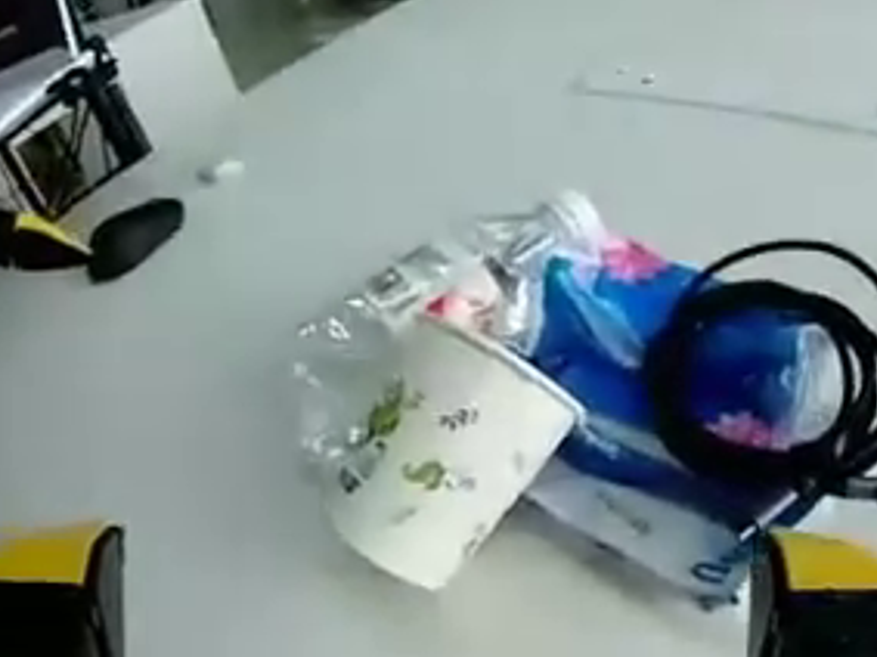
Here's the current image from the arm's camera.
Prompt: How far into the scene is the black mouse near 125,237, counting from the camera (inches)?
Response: 19.7in or so.

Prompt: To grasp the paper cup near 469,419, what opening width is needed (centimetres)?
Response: 5.6cm wide.

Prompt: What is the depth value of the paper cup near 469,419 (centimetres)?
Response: Close to 20.0cm.

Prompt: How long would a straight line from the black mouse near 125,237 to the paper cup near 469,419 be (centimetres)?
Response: approx 40.1cm

